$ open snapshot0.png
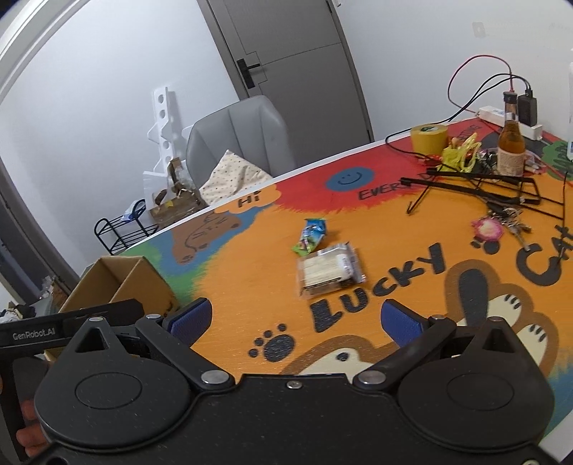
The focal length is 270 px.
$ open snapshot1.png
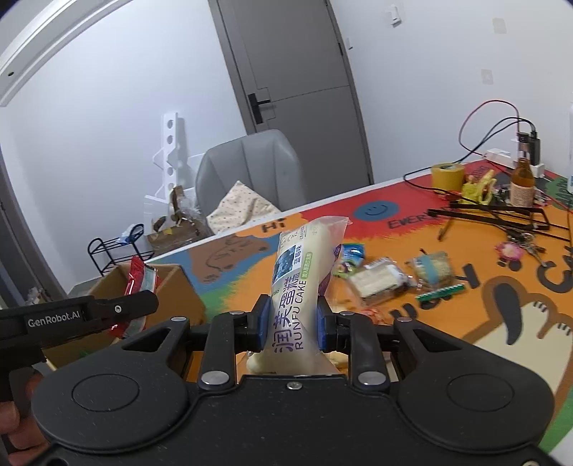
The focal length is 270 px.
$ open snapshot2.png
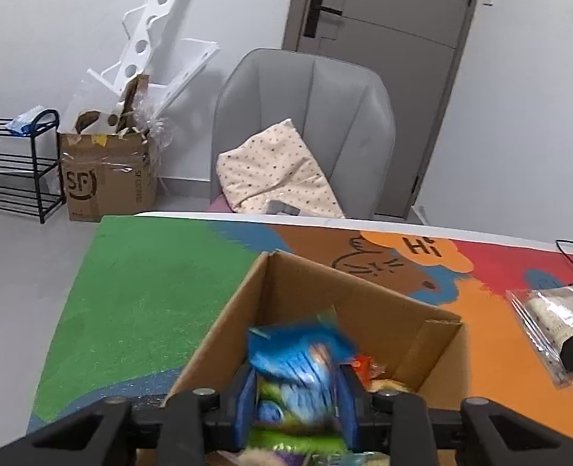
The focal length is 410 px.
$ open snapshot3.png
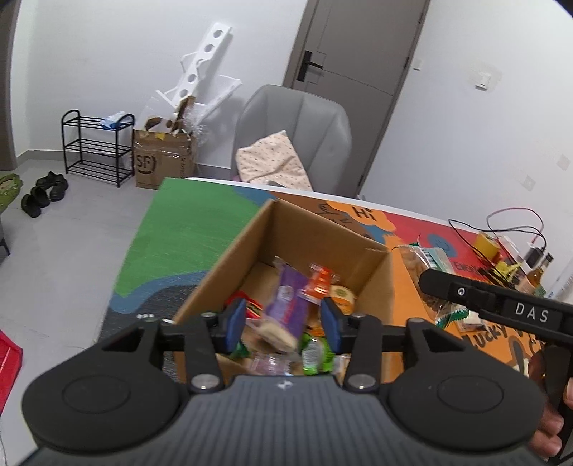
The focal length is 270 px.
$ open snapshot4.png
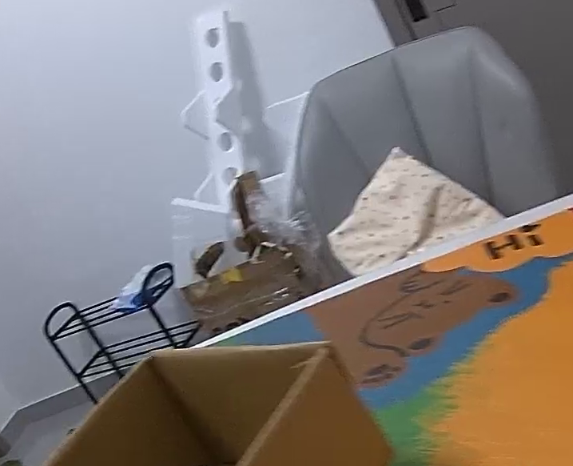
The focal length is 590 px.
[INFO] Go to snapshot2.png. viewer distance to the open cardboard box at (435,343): 0.288 metres
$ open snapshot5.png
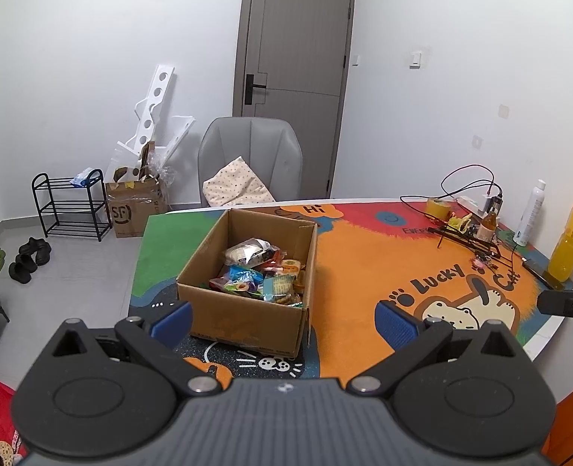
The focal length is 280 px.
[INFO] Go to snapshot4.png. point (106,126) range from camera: 2.178 metres
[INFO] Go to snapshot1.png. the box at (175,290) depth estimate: 0.299 metres
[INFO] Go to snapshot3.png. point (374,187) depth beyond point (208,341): 2.002 metres
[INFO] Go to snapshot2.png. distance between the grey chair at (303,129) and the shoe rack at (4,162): 1.719 metres
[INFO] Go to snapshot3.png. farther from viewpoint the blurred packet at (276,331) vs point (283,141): point (283,141)
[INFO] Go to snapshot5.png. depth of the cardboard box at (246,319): 0.312 metres
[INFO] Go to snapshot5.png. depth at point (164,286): 0.441 metres
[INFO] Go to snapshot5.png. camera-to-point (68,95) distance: 1.440 metres
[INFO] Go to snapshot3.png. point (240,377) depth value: 0.061 metres
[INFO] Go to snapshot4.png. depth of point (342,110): 1.176 metres
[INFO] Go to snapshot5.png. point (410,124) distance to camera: 1.414 metres
